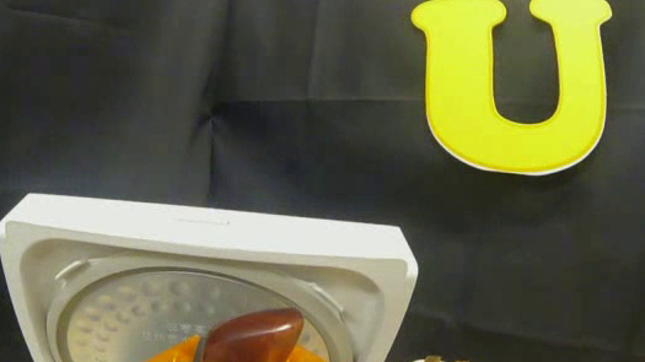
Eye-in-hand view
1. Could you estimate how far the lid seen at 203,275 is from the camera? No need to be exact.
That's 18 cm.
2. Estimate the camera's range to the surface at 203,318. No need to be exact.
The camera is 19 cm from the surface at 203,318.
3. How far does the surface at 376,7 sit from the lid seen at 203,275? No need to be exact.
I get 65 cm.
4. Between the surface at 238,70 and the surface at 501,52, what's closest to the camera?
The surface at 501,52 is closer to the camera.
